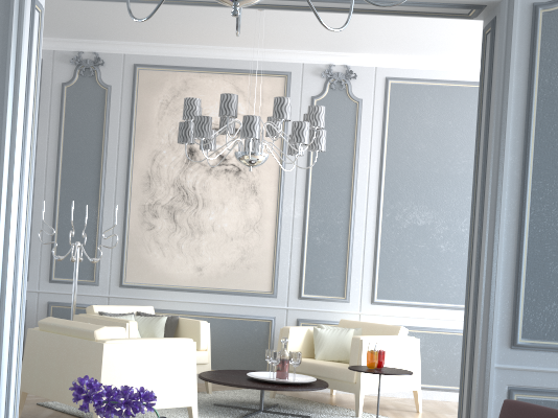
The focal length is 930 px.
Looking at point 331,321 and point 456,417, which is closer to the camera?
point 456,417

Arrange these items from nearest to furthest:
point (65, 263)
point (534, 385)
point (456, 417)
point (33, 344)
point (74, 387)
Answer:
point (74, 387)
point (534, 385)
point (33, 344)
point (456, 417)
point (65, 263)

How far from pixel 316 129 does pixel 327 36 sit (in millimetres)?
1238

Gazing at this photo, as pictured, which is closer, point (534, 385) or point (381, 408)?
point (534, 385)

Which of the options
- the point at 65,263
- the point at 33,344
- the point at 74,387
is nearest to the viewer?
the point at 74,387

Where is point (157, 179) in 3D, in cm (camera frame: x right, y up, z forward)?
(-100, 24, 758)

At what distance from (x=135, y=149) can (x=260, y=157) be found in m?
1.79

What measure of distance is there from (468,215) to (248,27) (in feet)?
7.70

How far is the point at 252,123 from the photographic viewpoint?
18.9ft

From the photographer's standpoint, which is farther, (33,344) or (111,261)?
(111,261)

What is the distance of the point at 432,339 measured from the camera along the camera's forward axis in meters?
7.56

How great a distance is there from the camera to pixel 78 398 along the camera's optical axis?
3.03 m

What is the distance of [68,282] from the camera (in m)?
7.51

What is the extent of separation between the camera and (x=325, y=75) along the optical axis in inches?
300

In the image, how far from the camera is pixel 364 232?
7.60 meters

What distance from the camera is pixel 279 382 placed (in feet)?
19.9

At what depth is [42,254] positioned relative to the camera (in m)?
7.53

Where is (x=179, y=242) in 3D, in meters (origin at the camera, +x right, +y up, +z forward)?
(-0.82, -0.28, 7.56)

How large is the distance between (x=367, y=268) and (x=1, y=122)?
165 inches

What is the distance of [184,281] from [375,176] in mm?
1775

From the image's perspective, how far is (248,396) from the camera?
6867 millimetres

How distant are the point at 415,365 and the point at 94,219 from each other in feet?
9.26

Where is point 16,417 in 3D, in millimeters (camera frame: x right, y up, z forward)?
(-1196, -949, 4104)
